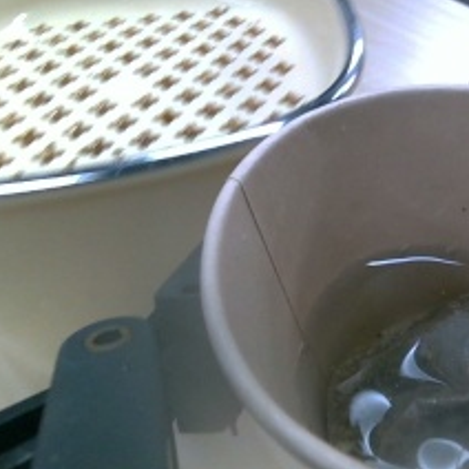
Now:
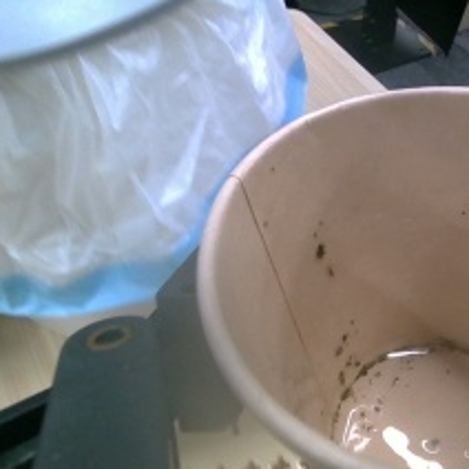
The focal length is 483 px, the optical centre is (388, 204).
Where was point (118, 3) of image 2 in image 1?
out of view
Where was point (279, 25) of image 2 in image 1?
out of view
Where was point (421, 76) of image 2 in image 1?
hidden
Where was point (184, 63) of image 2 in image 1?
out of view
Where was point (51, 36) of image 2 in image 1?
out of view
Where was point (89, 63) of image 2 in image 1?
out of view
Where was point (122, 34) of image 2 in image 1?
out of view
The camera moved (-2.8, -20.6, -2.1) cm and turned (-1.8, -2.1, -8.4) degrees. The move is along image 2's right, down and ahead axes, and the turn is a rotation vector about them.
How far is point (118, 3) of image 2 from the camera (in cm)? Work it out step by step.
In image 1: out of view, so can't triangulate
Depth ~ 16.8 cm
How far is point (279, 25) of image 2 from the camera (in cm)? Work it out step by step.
In image 1: out of view, so can't triangulate
Depth ~ 24.8 cm
